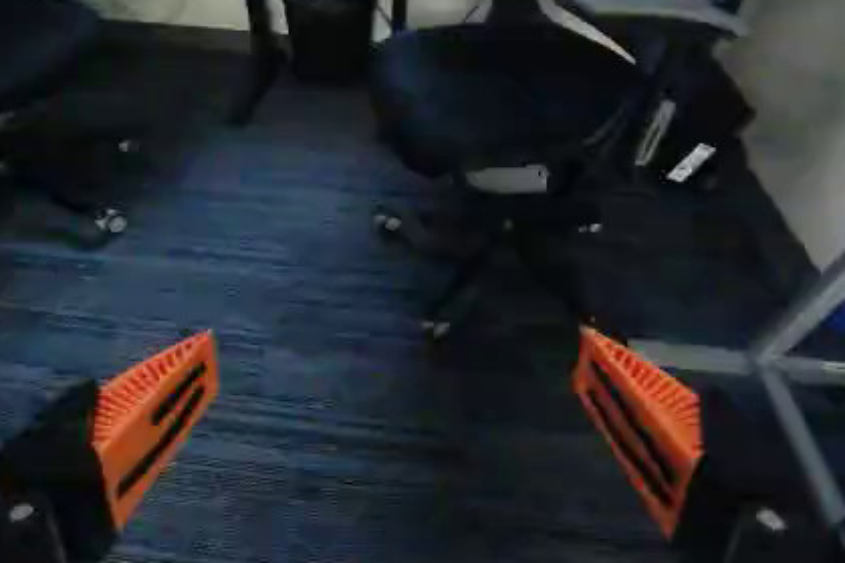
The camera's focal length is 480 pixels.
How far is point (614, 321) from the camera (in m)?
1.175
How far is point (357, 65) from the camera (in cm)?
193.4
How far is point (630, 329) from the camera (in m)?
1.162
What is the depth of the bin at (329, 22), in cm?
179.0
